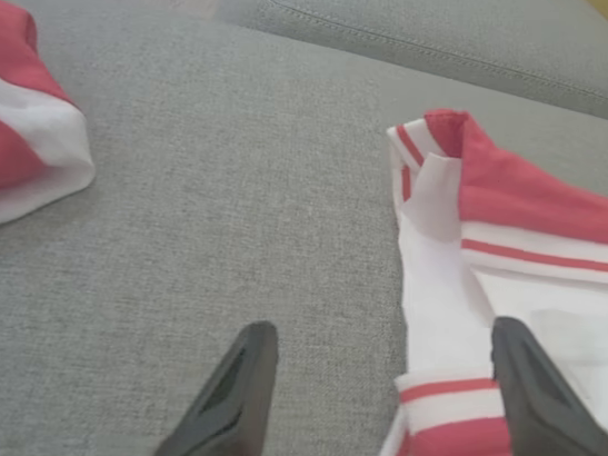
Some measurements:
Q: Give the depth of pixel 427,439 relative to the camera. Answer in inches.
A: 5.5 inches
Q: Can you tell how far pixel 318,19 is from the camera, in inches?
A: 21.5 inches
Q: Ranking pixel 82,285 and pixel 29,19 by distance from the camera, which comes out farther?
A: Pixel 29,19
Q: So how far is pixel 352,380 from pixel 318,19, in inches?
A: 17.9 inches
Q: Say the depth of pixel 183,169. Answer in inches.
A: 9.0 inches
